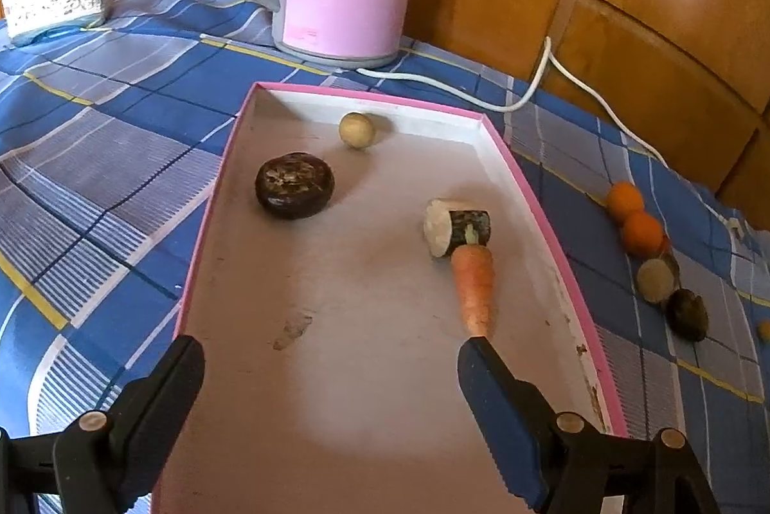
Q1. If the dark round fruit near 295,185 and the carrot traded places, would the dark round fruit near 295,185 then be on the left or right of the carrot in the photo?
a) right
b) left
A1. a

Q2. Suppose a toss meant for the dark round fruit near 295,185 hit the carrot instead. Did it go wide to the right or left of the target, as seen by the camera?
a) right
b) left
A2. a

